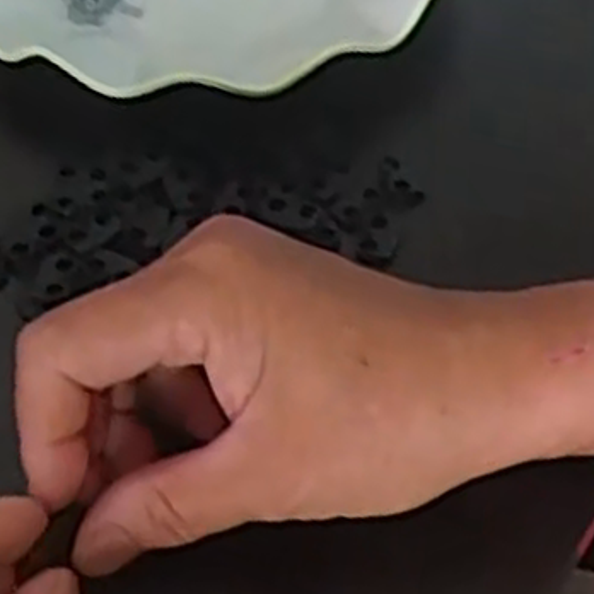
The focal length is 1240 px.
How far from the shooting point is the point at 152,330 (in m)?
0.278

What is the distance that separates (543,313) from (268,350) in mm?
71

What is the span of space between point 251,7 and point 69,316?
0.208 meters

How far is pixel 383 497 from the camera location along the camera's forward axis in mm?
290

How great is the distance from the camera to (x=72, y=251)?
0.378 m

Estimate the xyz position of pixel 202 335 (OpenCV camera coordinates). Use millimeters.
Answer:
(-21, 9, 279)

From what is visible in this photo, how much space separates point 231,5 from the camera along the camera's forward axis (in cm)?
46.0

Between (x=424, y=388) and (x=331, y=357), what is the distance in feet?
0.073

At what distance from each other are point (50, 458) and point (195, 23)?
214mm

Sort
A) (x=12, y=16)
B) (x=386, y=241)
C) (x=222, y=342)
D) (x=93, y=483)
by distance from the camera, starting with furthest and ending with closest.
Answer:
(x=12, y=16) → (x=386, y=241) → (x=93, y=483) → (x=222, y=342)

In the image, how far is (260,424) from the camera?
28.4cm

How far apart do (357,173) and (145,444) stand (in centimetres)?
12.6

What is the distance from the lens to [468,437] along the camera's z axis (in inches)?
11.22

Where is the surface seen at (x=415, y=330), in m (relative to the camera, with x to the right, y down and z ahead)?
(0.028, 0.008, 0.287)

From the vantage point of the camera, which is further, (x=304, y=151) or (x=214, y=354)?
(x=304, y=151)

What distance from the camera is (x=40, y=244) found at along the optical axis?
0.382 m

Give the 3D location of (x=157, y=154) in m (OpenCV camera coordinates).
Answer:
(-0.044, -0.045, 0.401)

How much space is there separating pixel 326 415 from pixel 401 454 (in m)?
0.020

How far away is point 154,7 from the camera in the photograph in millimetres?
457

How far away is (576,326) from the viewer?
0.964 ft

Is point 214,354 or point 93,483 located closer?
point 214,354

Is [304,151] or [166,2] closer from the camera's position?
[304,151]

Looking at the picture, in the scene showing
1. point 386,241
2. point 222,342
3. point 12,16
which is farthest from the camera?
point 12,16
